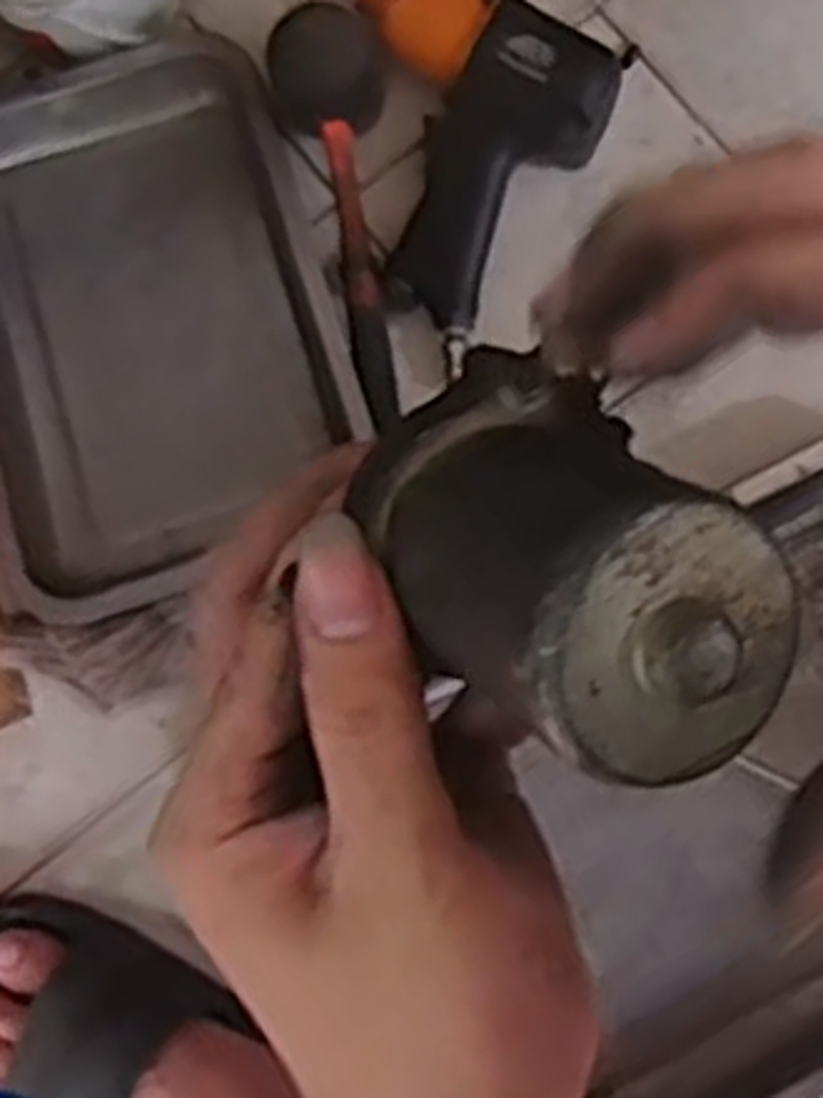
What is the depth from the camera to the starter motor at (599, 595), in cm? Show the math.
Opposite edges: (384, 434), (749, 745)
Real size parallel to the image plane ≈ 8.4 cm
Size in pixels = √((749 - 384)² + (745 - 434)²) = 480 px
Focal length ≈ 1480 px
Distance = focal length · real size / size in pixels = 1480 · 8.4 / 480 = 25.9 cm
